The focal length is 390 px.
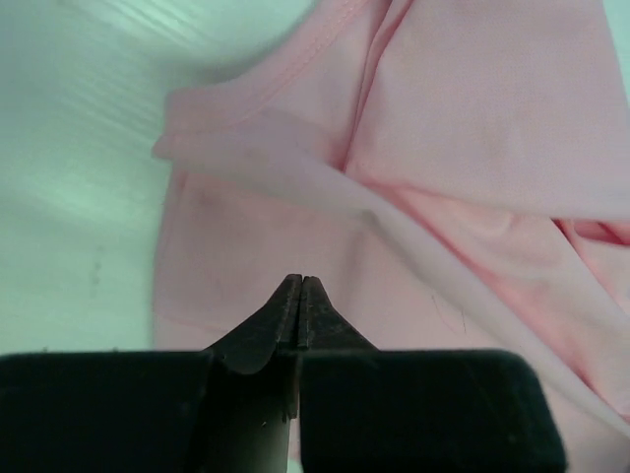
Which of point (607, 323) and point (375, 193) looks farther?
point (607, 323)

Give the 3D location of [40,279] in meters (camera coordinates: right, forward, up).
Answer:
(-0.128, 0.176, -0.017)

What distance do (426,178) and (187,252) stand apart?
0.396 feet

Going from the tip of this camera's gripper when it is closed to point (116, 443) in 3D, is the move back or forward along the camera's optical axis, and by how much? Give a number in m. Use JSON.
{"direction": "back", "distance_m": 0.112}

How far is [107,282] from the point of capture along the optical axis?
7.23 inches

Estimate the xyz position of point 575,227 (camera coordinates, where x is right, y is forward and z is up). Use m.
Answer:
(0.156, 0.231, 0.009)

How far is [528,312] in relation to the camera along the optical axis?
0.241m

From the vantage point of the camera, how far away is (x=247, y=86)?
16.2cm

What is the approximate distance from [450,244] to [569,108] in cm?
9.5

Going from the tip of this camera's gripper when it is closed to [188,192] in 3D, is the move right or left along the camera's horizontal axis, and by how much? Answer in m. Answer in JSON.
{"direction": "left", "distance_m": 0.052}

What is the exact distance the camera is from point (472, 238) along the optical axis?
0.691ft

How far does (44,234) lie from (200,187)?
71 millimetres

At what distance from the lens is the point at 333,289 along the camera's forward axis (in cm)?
20.7

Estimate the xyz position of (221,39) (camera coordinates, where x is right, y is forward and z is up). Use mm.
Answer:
(-39, 156, 82)

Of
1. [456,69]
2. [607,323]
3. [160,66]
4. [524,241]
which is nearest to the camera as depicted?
[160,66]

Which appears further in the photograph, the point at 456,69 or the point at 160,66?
the point at 456,69

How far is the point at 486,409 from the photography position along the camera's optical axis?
3.4 cm

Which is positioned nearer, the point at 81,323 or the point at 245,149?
the point at 245,149

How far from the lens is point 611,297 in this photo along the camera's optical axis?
0.251m

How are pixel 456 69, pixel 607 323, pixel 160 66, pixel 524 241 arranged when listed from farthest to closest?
pixel 607 323, pixel 524 241, pixel 456 69, pixel 160 66

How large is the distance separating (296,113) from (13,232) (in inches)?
5.27

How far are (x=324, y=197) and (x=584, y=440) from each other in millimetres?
157

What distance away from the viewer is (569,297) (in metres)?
0.238

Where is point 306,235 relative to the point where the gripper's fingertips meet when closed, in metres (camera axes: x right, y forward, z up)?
(0.000, 0.043, 0.020)

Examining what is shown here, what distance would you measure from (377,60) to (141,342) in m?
0.181

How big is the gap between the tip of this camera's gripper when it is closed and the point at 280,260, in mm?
47

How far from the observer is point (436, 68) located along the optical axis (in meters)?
0.177
